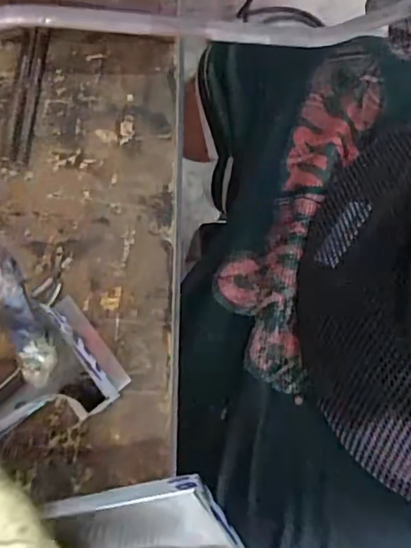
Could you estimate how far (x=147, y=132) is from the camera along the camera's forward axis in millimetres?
259

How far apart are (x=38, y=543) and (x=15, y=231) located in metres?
0.126

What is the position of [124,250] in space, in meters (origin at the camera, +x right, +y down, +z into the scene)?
(-0.037, -0.012, 0.252)

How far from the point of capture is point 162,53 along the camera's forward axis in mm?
262

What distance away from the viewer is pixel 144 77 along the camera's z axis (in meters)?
0.261

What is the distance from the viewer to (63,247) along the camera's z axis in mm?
251

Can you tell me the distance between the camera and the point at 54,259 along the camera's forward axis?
9.87 inches

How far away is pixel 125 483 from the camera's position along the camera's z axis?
0.239m

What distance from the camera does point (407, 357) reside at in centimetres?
32.4

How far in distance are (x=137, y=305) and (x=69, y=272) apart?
3.4cm

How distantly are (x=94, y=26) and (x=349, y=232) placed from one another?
0.259m

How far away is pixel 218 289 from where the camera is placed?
443mm

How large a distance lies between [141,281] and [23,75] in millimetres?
121

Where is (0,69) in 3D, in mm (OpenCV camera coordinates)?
(-105, -104, 262)

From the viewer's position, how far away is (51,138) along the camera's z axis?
259mm

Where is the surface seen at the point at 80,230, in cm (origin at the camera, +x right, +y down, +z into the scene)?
(-5.8, -2.1, 25.2)

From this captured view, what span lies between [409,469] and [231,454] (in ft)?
0.375

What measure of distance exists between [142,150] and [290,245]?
18.5 cm

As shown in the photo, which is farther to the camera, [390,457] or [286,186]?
[286,186]
